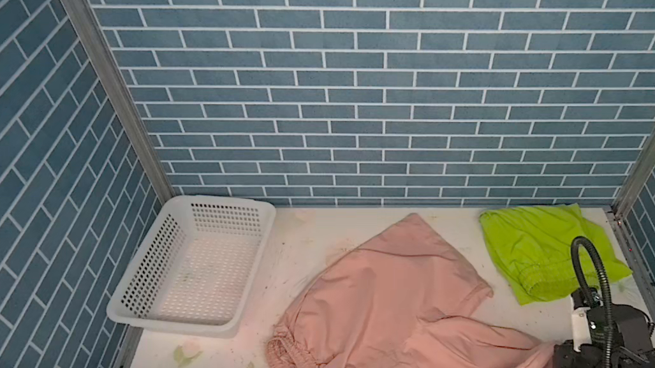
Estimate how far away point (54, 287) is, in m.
0.82
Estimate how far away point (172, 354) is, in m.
0.98
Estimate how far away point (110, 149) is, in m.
1.02
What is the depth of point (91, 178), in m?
0.94
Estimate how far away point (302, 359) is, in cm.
94.2
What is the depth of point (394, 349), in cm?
96.7
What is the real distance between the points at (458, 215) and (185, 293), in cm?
70.2
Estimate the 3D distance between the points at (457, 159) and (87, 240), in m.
0.83
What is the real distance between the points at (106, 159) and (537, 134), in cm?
96.2
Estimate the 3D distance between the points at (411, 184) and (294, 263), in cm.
36.8
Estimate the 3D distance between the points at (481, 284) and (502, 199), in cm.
32.5
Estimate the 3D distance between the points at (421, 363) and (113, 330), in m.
0.66
